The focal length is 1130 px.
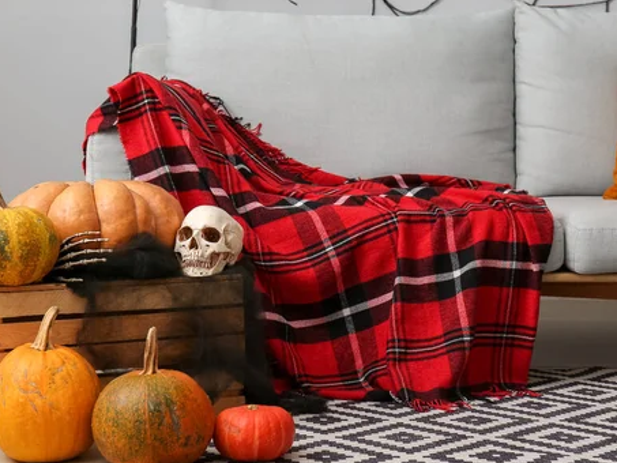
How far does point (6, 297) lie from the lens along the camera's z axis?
2040 millimetres

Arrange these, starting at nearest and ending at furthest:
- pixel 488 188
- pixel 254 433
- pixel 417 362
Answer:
pixel 254 433
pixel 417 362
pixel 488 188

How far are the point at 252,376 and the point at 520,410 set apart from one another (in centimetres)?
56

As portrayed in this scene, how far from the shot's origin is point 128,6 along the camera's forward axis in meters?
3.95

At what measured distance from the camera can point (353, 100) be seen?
3.09 m

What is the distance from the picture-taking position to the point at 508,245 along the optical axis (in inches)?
99.8

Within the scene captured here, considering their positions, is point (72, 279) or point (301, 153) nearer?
point (72, 279)

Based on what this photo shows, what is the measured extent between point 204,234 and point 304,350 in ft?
1.43

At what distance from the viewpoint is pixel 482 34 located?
10.5 feet

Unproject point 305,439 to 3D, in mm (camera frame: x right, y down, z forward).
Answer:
(-5, 385, 2099)

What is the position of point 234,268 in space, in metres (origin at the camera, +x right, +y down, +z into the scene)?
(-0.15, 0.08, 2.28)

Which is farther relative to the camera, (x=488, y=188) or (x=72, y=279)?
(x=488, y=188)

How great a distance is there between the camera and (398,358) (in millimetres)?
2475

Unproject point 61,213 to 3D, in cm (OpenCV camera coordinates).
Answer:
(-47, -4, 216)

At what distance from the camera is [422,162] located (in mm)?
3081

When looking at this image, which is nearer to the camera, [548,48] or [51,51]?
[548,48]

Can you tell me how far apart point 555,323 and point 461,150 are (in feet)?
2.91

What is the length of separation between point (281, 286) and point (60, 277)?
55 centimetres

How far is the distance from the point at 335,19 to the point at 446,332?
3.63ft

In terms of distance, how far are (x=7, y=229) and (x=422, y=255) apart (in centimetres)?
93

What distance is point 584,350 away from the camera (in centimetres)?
317

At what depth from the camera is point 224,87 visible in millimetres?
3042

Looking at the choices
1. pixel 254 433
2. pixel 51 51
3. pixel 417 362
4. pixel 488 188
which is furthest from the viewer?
pixel 51 51
